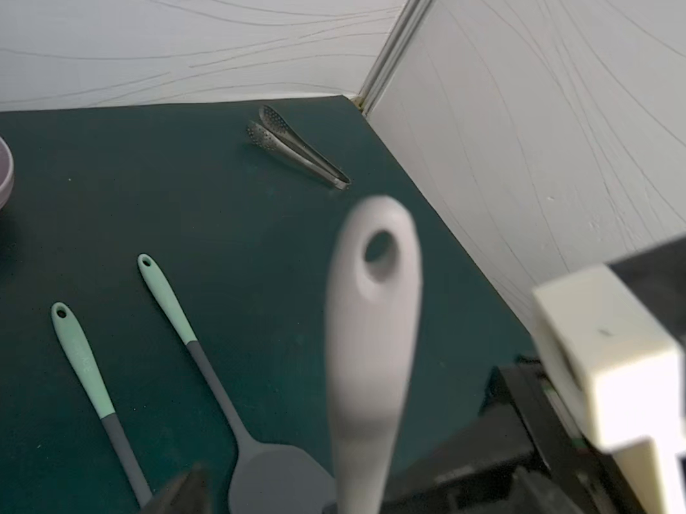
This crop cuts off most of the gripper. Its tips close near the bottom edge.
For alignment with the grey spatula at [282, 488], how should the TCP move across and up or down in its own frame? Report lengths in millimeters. left by 70, down by 271
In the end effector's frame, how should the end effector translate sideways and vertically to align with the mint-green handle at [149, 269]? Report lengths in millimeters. left by 225, down by 135
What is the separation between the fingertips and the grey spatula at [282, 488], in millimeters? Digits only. 345
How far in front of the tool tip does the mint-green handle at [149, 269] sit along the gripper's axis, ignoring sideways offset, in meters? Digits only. 0.347
